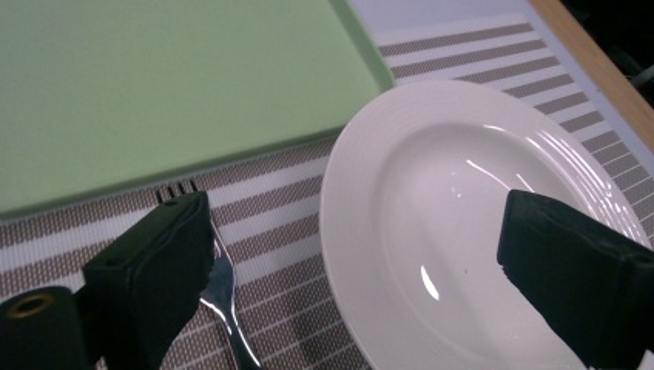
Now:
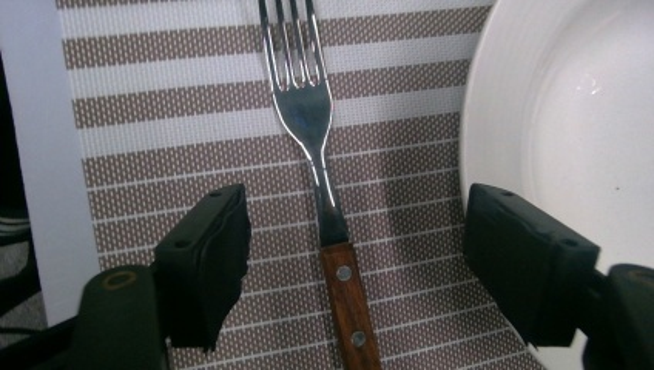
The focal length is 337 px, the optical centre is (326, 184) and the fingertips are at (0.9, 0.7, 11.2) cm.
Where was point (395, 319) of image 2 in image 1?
out of view
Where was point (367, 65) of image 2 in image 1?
[256, 232]
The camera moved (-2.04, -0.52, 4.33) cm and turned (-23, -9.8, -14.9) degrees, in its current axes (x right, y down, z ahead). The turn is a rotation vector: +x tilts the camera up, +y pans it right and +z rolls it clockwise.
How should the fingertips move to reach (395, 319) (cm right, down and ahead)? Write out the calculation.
In image 1: out of view, so can't triangulate
Depth ≈ 14.3 cm
Right of the camera = (x - centre x) · depth / focal length = (395 - 326) · 14.3 / 337 = 2.9 cm
Down from the camera = (y - centre y) · depth / focal length = (319 - 184) · 14.3 / 337 = 5.7 cm
From the fingertips = (right, down, depth) - fingertips = (2.9, 5.7, 14.3) - (0.9, 0.7, 11.2) = (2.0, 5.0, 3.1) cm
Between the fingers? no
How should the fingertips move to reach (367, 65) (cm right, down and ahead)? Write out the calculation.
In image 1: (256, 232)
Lens distortion: small
Corrected for the turn = (256, 232) rotated by (23, 9.8, 14.9) degrees = (321, 83)
Disparity in x = 321 - 367 = -46 px
Pixels from centre = 321 - 326 = -5 px
Depth = (focal length · move right - pixels from centre · move ahead) / disparity = (337 · (-2.04) - (-5) · 4.33) / (-46) = (-687.48 - (-21.65)) / (-46) = -665.83 / (-46) = 14.5 cm
Right of the camera = (x - centre x) · depth / focal length = (367 - 326) · 14.5 / 337 = 1.8 cm
Down from the camera = (y - centre y) · depth / focal length = (65 - 184) · 14.5 / 337 = -5.1 cm
From the fingertips = (right, down, depth) - fingertips = (1.8, -5.1, 14.5) - (0.9, 0.7, 11.2) = (0.9, -5.8, 3.3) cm
Between the fingers? no
